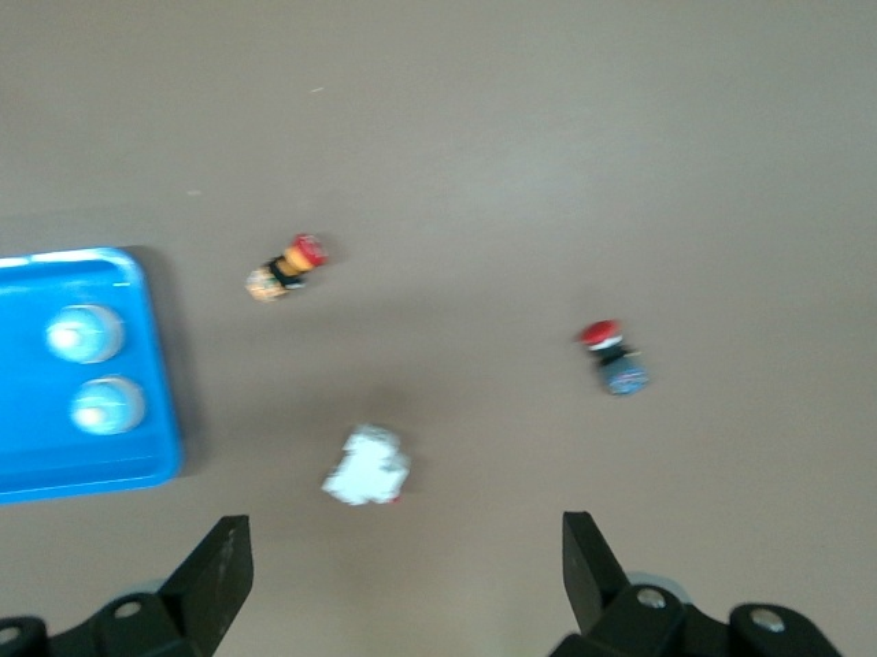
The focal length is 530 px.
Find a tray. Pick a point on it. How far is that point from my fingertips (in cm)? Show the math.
Where the fingertips would meet: pixel (406, 523), depth ≈ 16.4 cm
Tray: pixel (50, 459), depth ≈ 60.6 cm
Ahead = object depth − fingertip depth = 60.6 − 16.4 = 44.2 cm
Right of the fingertips ≈ -44.1 cm
Down from the fingertips ≈ 8.9 cm
Total distance = √(ahead² + right² + down²) = √(44.2² + (-44.1)² + 8.9²) = 63.1 cm
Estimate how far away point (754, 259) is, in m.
0.56
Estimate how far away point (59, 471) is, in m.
0.60
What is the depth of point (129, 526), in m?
0.62
